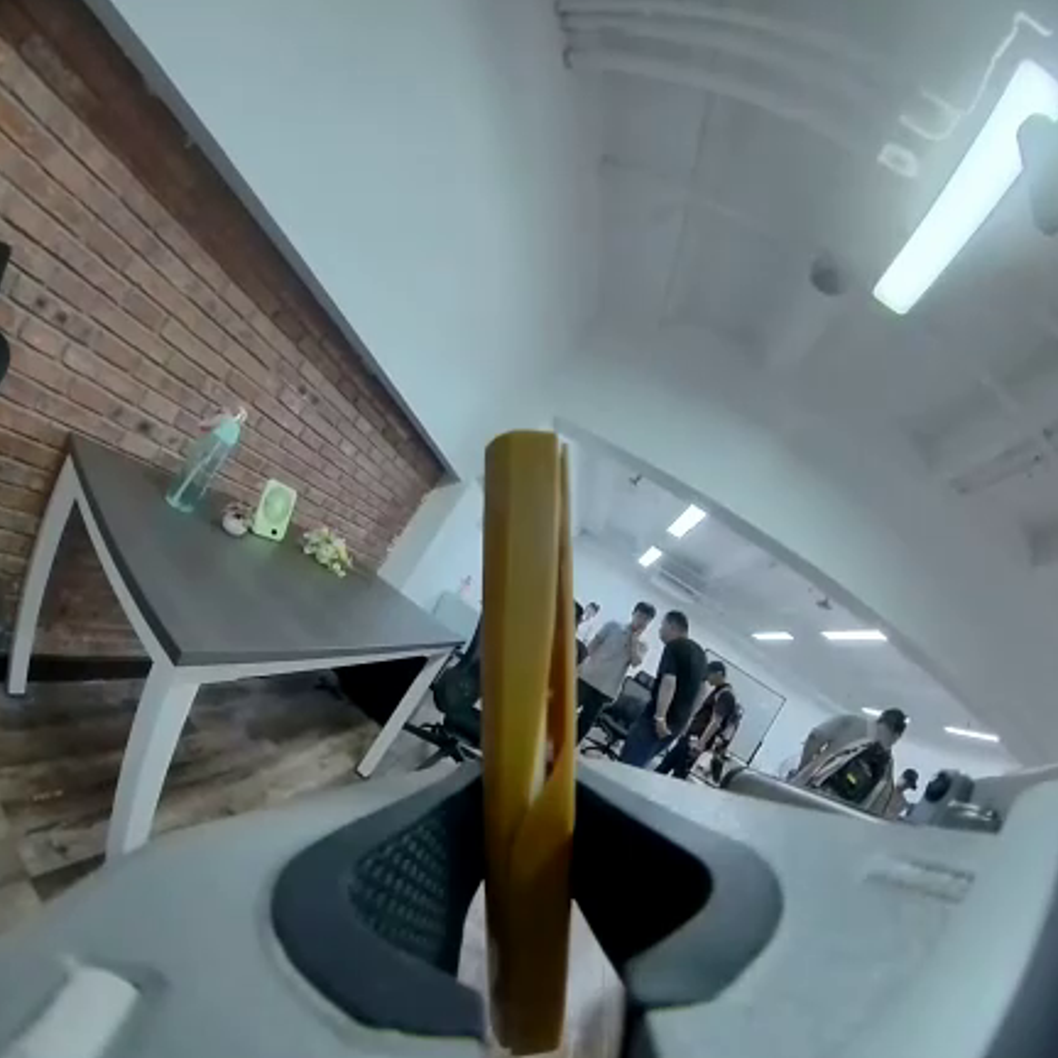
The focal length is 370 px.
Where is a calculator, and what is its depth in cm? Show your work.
Position in the image: (530, 765)
Endpoints: (481, 743), (574, 743)
Apparent size = 574 - 481 = 93 px
Actual size ~ 2.3 cm
Depth = focal length * actual size / apparent size = 370 * 2.3 / 93 = 9.2 cm
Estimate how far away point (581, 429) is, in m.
2.244
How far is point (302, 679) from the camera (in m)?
1.787
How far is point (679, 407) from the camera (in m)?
2.146
